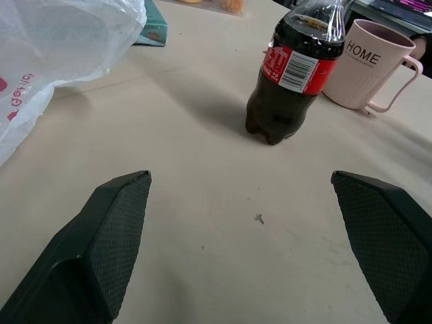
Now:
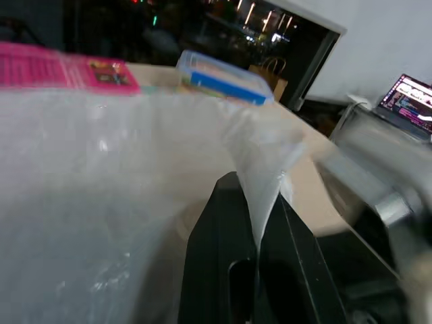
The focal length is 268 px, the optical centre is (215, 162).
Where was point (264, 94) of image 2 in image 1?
out of view
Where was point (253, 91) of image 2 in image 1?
out of view
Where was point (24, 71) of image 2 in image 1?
out of view
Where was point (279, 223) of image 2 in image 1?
on the gripper
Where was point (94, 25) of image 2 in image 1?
out of view
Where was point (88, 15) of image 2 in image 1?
out of view
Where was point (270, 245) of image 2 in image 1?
on the gripper
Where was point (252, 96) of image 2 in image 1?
out of view
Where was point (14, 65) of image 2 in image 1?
out of view
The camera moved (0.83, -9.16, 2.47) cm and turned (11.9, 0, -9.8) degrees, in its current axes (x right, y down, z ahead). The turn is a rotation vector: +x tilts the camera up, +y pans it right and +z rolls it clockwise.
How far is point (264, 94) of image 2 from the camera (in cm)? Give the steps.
Same point in image 1: out of view, so can't triangulate
Depth by eye ≈ 53.8 cm
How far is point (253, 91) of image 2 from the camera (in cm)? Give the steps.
Same point in image 1: out of view, so can't triangulate
Depth by eye ≈ 52.0 cm
